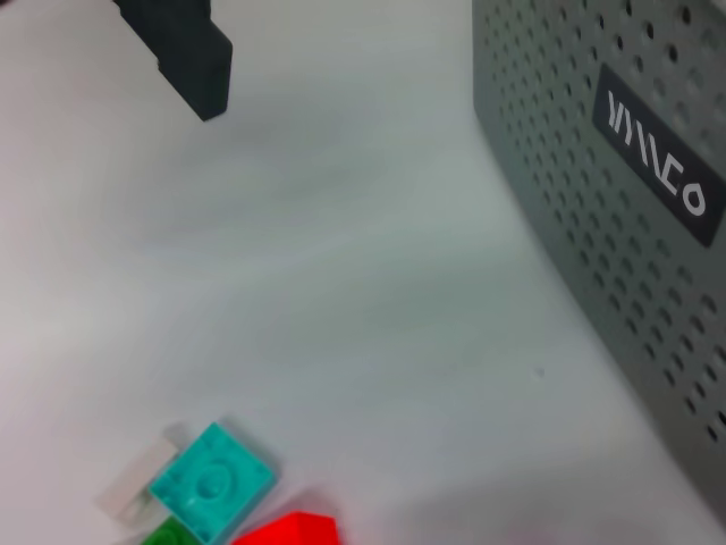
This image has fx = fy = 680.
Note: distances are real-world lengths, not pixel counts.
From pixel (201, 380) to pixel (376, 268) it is 9 cm.
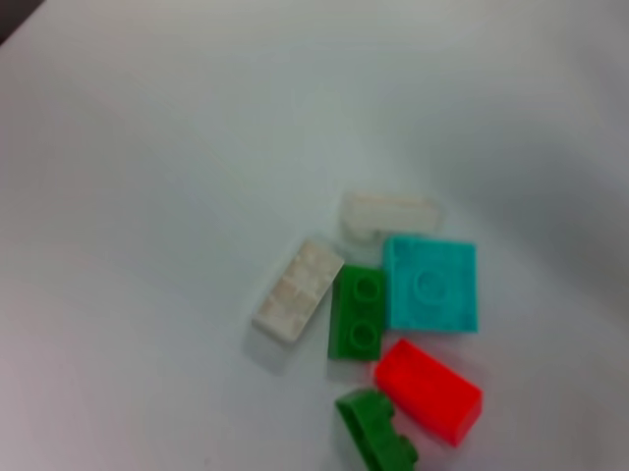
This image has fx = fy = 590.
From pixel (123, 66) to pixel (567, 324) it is 18 cm.
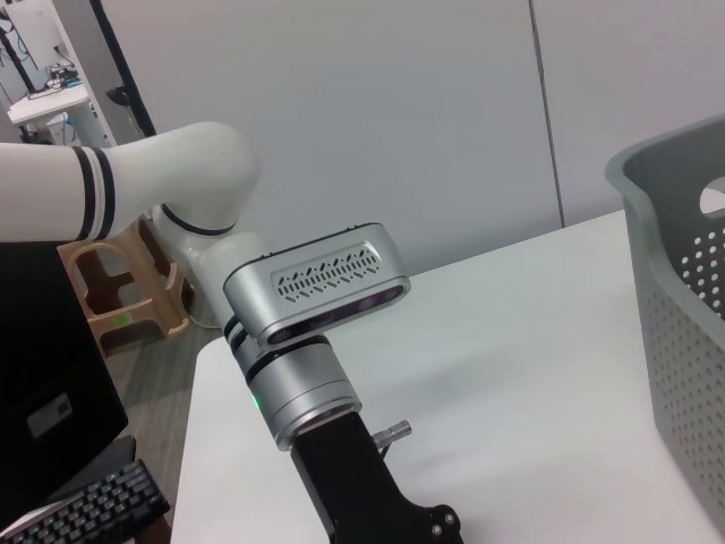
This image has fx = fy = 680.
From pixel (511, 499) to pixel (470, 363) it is 15 cm.
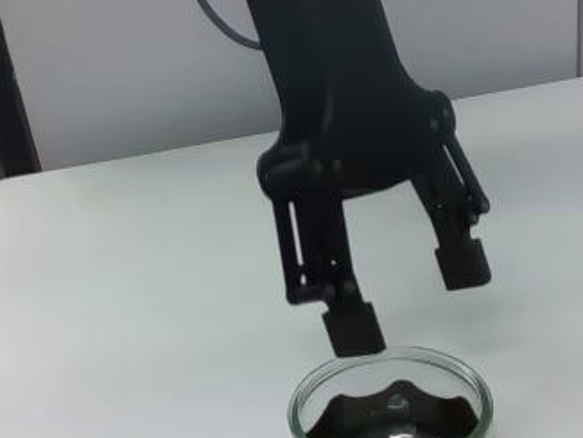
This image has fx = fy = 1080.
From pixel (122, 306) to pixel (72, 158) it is 23 cm.
